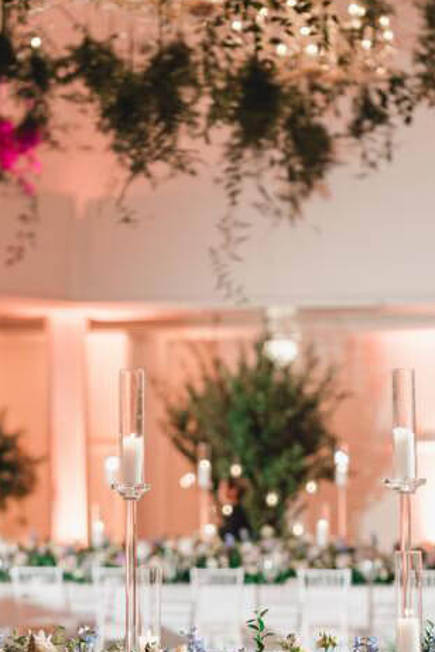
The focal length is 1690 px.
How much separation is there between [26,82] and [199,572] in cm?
406

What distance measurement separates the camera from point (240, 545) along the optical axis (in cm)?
1032

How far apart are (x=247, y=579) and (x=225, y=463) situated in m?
3.46

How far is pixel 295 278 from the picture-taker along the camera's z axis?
1411cm

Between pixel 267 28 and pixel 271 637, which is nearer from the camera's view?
pixel 271 637

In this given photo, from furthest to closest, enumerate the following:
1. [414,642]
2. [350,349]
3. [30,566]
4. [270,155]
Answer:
[350,349] → [270,155] → [30,566] → [414,642]

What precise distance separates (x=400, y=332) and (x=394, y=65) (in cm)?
468

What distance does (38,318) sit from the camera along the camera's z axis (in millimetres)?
15190

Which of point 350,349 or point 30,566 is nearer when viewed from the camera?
point 30,566

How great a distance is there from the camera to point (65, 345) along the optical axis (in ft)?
48.6

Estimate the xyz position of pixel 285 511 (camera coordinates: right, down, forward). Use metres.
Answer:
(0.53, 1.43, 13.04)

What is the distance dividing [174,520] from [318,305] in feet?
10.2

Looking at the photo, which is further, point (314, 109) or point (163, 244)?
point (163, 244)

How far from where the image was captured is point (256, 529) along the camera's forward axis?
41.2ft

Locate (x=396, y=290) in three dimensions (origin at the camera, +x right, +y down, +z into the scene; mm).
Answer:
(1461, -291, 13970)

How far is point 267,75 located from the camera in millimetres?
11162

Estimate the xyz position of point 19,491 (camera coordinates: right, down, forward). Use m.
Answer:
(-1.85, 1.54, 15.69)

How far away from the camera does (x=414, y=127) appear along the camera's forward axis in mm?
13731

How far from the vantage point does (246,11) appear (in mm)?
10116

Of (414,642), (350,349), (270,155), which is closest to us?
(414,642)

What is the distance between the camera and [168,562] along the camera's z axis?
10.2 metres

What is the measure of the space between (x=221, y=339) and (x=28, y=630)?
10.8 metres

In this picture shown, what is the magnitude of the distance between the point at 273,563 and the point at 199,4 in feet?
10.9
